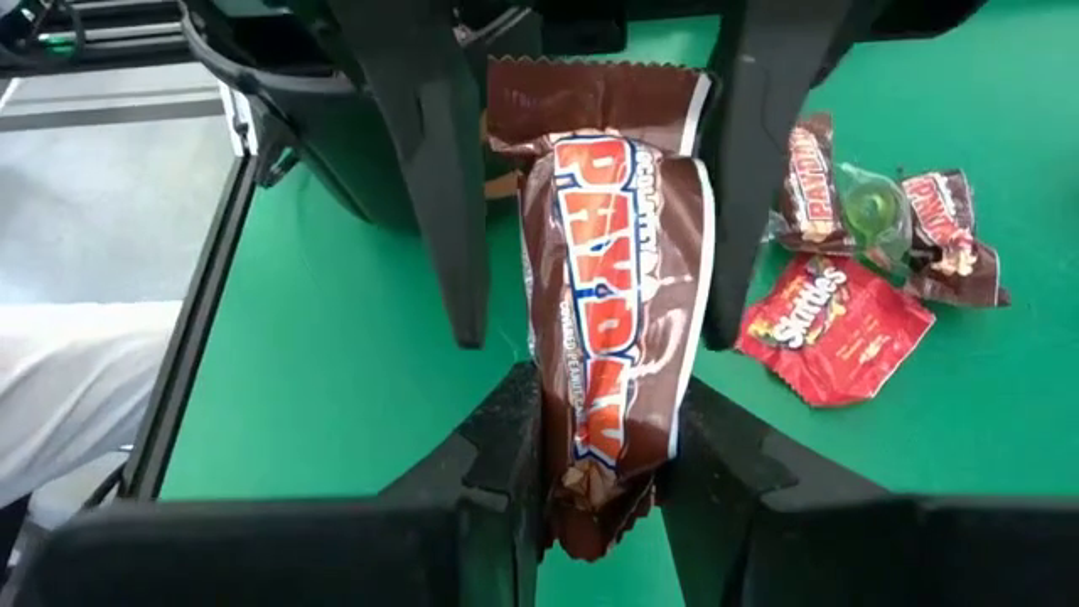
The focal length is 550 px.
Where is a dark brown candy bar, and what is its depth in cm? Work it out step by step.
Pixel: (594, 120)
Edge pixels: (599, 64), (611, 546)
Apparent size = sqrt((611 - 599)^2 + (546 - 64)^2) = 482 px
Actual size ≈ 8.1 cm
Distance = focal length * actual size / apparent size = 550 * 8.1 / 482 = 9.2 cm
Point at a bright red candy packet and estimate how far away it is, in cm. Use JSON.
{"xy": [833, 329], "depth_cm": 26.6}
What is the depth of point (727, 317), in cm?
10.5
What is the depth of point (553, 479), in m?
0.09
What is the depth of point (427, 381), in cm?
28.6
